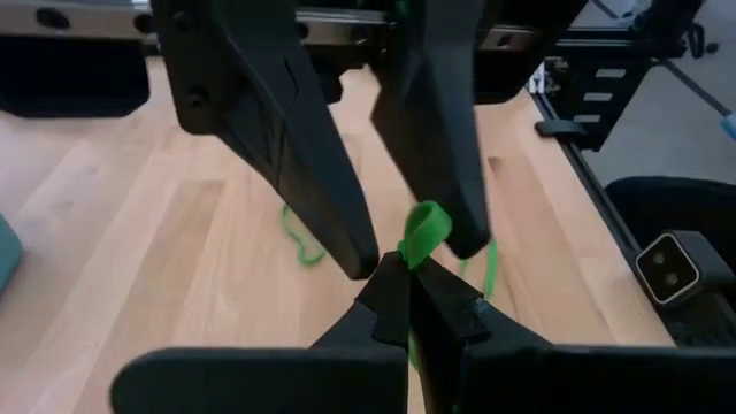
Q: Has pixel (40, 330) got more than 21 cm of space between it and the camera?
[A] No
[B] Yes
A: B
